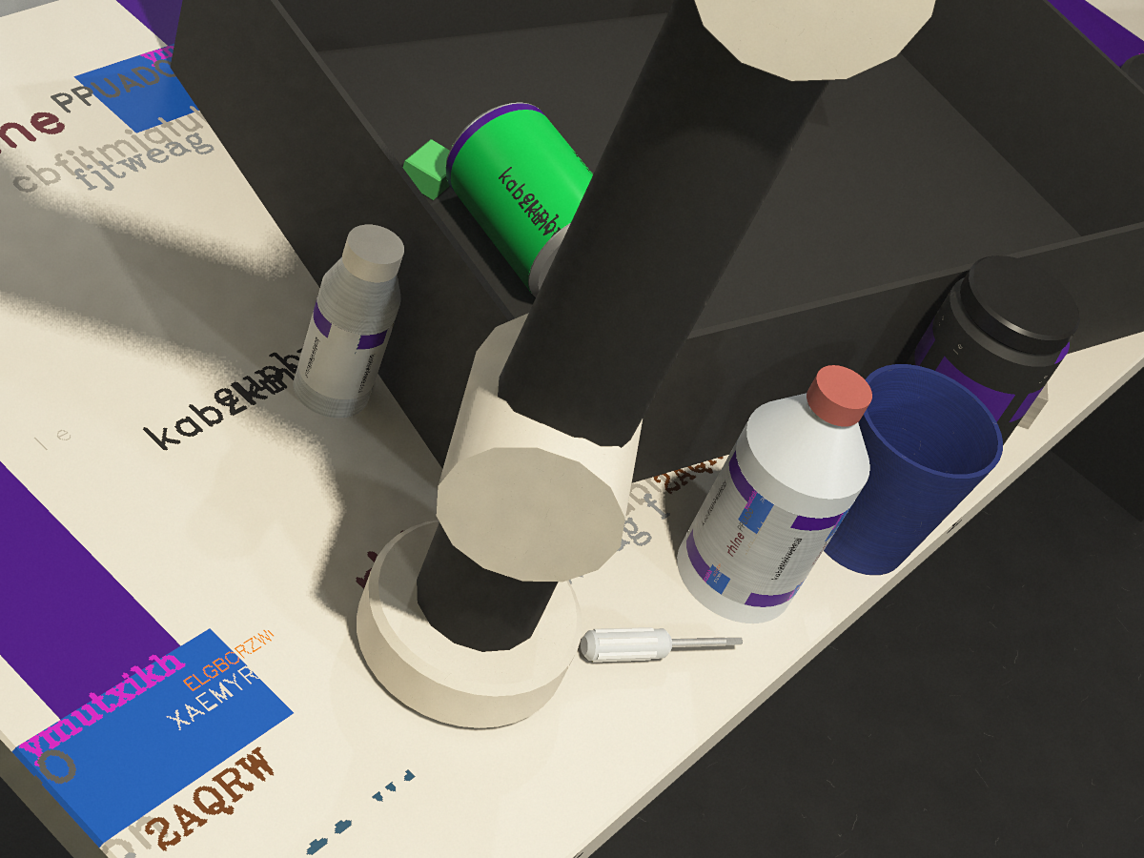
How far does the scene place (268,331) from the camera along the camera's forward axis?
1.031m

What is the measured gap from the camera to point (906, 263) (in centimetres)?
126.3

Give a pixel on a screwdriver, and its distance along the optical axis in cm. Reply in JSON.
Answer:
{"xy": [640, 643], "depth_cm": 93.7}

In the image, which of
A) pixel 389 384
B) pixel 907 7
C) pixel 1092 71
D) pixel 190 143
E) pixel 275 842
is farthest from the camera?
pixel 1092 71

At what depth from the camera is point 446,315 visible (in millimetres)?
961

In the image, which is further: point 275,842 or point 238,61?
point 238,61

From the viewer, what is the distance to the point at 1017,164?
1390mm

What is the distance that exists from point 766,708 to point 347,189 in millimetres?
1240

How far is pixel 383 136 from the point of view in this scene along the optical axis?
1180mm

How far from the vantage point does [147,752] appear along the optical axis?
2.702 ft

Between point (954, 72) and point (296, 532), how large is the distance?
732mm

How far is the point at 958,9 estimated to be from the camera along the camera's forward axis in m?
1.403

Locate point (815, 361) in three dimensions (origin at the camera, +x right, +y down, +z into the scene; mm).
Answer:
(140, -39, 1050)

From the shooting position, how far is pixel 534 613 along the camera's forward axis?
0.869 metres

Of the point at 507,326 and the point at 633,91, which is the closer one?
the point at 633,91

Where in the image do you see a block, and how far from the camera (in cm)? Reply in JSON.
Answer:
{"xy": [428, 169], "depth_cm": 114.3}

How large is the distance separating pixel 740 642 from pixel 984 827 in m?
1.240

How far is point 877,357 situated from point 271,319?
1.176ft

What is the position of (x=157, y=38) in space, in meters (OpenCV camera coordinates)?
(-0.269, -0.253, 1.183)
